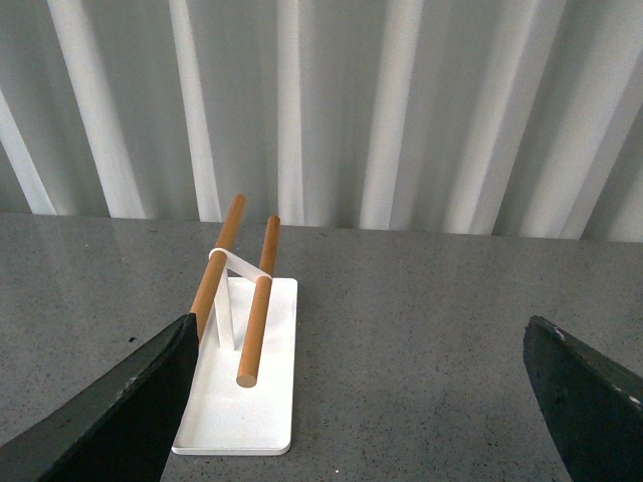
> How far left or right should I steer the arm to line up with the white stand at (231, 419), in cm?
left: 9.4 cm
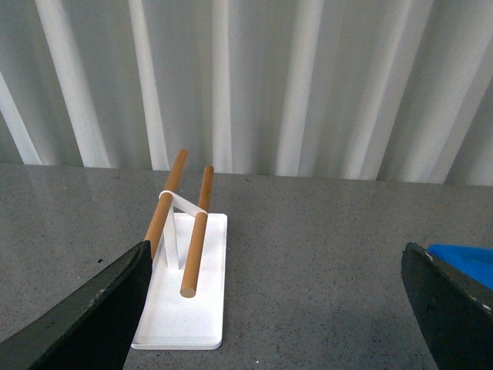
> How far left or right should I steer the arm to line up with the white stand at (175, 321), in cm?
left: 9.6 cm
